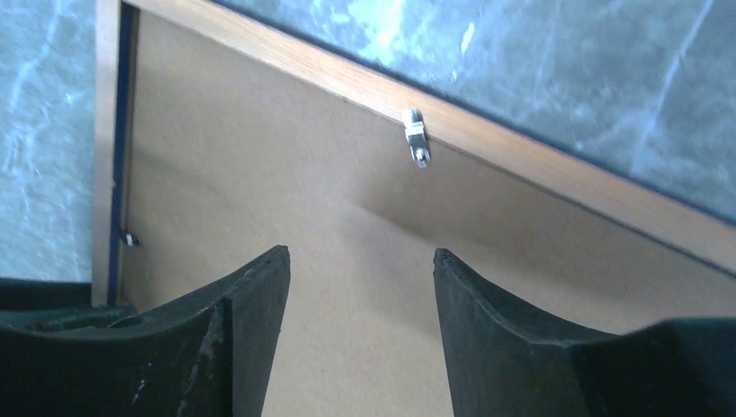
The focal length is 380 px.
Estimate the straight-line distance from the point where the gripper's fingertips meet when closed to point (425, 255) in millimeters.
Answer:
46

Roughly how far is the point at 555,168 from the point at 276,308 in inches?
4.53

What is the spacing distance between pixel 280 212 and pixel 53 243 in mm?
232

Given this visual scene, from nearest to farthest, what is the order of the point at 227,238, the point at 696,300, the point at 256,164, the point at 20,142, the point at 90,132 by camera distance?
the point at 696,300
the point at 256,164
the point at 227,238
the point at 90,132
the point at 20,142

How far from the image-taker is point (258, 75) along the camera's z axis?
0.182 metres

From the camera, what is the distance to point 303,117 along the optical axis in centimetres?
18.1

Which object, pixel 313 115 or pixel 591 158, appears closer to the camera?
pixel 591 158

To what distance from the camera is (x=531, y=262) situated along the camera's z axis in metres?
0.168

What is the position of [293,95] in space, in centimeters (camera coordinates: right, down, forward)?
(-3.9, -5.3, 17.9)

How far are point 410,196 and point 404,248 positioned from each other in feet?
0.090

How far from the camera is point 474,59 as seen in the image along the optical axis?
0.158 metres

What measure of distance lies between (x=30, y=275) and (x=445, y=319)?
1.270 ft

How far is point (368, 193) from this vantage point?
183 mm

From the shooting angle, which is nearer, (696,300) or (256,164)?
(696,300)

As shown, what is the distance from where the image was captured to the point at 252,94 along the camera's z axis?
18.6 cm

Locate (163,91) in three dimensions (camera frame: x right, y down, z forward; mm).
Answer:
(-115, -63, 204)

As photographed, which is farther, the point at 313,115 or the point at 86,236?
the point at 86,236

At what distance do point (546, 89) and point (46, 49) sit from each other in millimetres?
294

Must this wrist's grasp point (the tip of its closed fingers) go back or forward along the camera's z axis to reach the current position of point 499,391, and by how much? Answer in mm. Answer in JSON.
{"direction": "back", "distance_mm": 80}

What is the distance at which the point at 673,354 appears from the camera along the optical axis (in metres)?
0.033

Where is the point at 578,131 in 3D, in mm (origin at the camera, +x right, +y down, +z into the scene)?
(84, -31, 154)

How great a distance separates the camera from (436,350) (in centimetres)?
20.1

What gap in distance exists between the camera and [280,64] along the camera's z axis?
0.546 feet

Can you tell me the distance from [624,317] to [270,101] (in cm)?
19.0

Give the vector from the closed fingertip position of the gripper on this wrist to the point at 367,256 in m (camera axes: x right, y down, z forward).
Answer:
(0.002, 0.007, 0.045)

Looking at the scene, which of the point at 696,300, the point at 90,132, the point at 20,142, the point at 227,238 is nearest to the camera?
the point at 696,300

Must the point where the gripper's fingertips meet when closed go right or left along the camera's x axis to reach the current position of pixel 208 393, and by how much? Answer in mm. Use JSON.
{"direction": "left", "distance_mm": 28}
